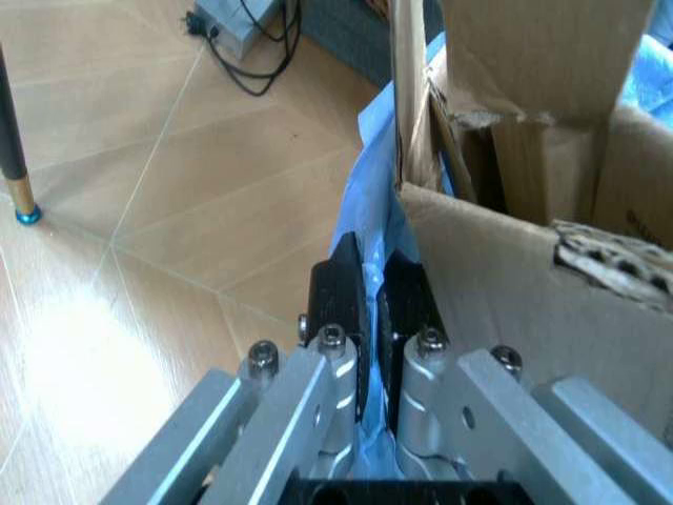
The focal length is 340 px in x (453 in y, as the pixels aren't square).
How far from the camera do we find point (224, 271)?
0.669 meters

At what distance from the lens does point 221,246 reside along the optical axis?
0.680 meters

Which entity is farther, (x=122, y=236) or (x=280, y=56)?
(x=280, y=56)

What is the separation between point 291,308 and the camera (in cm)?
69.8

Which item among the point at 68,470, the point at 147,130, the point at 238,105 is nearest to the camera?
the point at 68,470

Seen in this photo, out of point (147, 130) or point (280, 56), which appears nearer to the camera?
point (147, 130)

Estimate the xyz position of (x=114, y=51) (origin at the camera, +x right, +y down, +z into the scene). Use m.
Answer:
(-0.463, -0.322, 0.714)

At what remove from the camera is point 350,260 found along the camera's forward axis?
4.52 inches

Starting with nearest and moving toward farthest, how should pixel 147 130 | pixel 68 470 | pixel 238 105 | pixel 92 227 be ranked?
pixel 68 470, pixel 92 227, pixel 147 130, pixel 238 105

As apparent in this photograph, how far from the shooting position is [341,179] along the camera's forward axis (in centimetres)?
83.8

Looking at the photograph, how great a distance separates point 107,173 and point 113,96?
0.442 ft

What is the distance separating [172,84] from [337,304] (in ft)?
2.586

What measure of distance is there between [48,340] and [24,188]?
178mm

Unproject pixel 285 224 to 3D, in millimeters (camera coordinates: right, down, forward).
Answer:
(-105, -49, 747)

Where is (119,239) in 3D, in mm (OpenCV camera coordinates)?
(-388, -21, 615)

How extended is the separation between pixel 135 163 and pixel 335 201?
1.388 feet

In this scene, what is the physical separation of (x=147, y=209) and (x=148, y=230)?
0.110 ft

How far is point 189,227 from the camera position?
0.668m

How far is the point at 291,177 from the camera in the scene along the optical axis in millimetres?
788

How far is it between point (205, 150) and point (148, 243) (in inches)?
7.53

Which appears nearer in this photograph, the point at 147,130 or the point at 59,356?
the point at 59,356

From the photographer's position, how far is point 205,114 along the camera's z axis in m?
0.752

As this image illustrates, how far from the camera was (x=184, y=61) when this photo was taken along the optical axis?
0.770 metres
